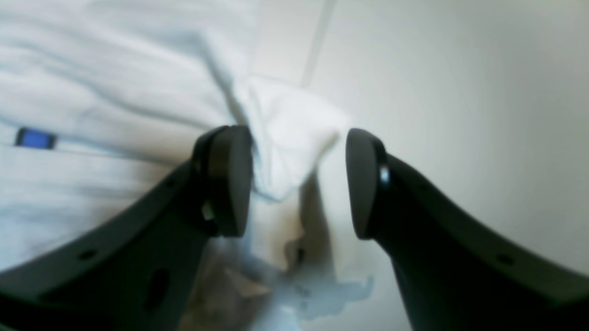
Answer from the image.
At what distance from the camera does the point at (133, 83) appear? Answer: 13.2 cm
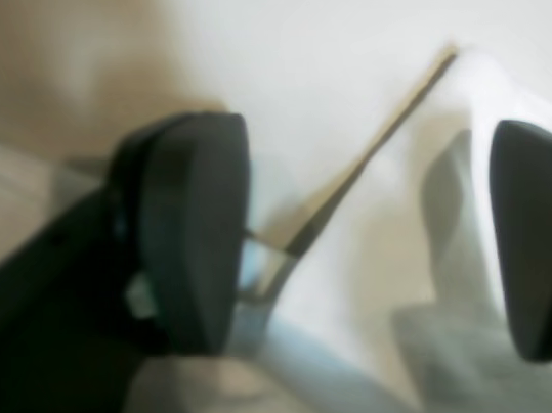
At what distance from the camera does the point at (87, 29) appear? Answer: 13.0 cm
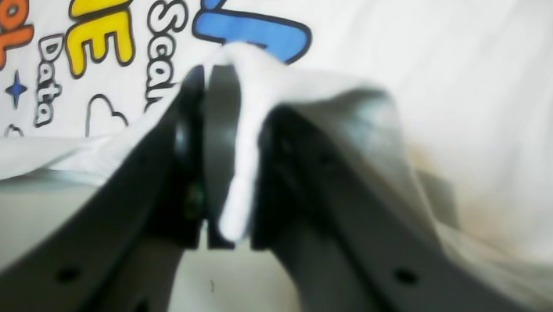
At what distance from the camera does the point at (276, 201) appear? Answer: 9.8 cm
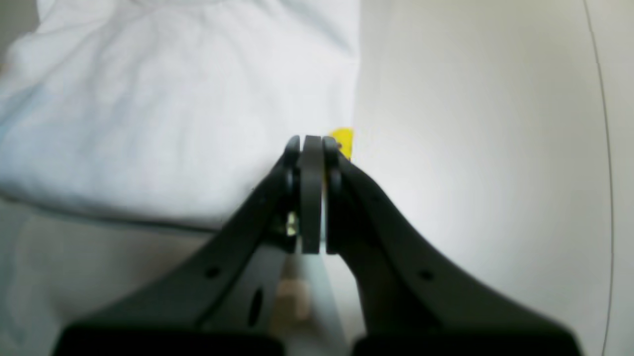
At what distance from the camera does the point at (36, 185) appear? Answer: 17.2 cm
